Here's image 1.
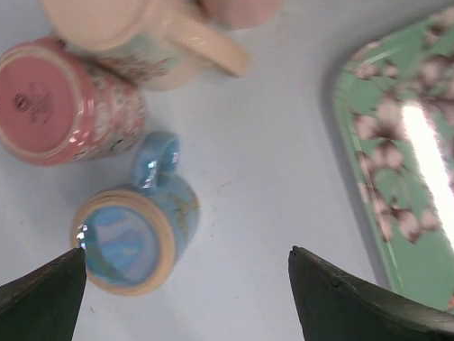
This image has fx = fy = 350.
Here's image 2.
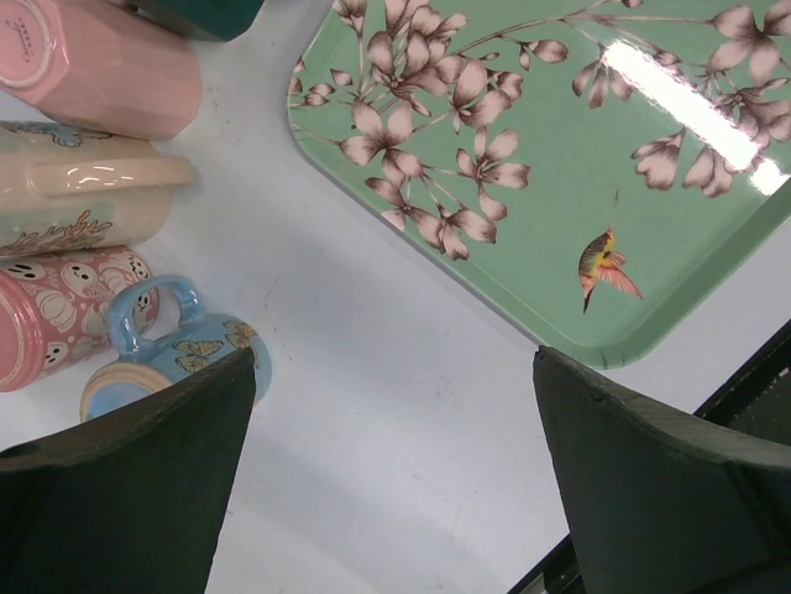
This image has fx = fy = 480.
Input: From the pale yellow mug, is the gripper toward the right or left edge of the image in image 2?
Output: Right
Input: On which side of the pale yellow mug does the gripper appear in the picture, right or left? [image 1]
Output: Right
